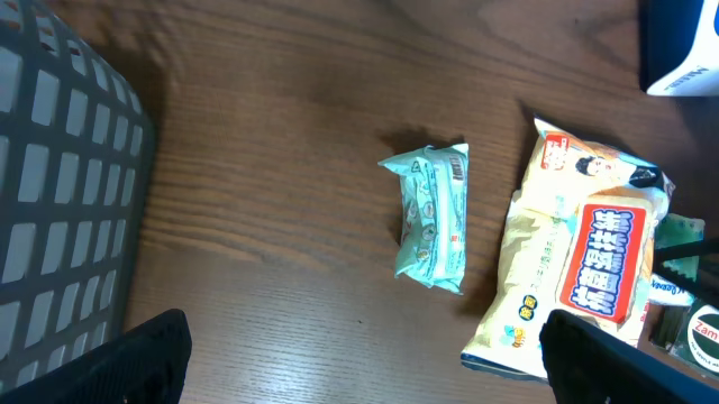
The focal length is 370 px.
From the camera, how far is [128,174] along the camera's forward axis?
267 millimetres

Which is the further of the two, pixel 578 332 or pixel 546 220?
pixel 546 220

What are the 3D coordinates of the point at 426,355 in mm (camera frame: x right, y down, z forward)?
(55, 132, 314)

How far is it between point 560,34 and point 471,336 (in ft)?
0.952

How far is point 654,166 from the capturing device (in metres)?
0.272

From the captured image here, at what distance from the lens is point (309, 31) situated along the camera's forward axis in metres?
0.326

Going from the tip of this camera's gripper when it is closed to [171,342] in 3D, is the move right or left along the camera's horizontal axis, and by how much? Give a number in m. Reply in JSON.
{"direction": "left", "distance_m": 0.047}

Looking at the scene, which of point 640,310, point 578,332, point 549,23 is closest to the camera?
point 578,332

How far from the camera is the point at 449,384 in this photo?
0.314m

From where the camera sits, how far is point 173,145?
0.313 meters

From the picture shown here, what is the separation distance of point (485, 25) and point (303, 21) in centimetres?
16.7

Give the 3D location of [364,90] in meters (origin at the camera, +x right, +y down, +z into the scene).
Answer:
(0.002, -0.100, 0.325)

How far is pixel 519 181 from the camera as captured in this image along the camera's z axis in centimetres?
32.8

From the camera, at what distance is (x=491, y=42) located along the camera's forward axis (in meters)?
0.335

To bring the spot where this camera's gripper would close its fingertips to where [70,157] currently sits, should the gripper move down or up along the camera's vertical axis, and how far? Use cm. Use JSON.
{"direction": "up", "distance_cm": 5.8}

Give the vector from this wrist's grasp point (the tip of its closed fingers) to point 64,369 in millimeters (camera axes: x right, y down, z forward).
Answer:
(-54, -3, -29)

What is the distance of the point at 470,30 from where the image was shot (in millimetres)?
334

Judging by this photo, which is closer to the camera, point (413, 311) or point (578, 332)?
point (578, 332)

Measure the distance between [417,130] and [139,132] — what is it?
0.225 m

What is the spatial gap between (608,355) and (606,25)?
38.5 centimetres

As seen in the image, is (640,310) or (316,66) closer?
(640,310)

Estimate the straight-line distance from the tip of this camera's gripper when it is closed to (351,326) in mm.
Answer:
229

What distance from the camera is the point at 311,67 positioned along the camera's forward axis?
1.062 feet

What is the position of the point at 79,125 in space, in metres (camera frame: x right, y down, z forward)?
(-0.154, -0.042, 0.196)

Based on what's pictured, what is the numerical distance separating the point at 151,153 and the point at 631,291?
0.387 metres

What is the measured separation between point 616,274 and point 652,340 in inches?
4.76

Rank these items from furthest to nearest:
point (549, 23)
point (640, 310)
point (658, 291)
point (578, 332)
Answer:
point (549, 23) → point (658, 291) → point (640, 310) → point (578, 332)
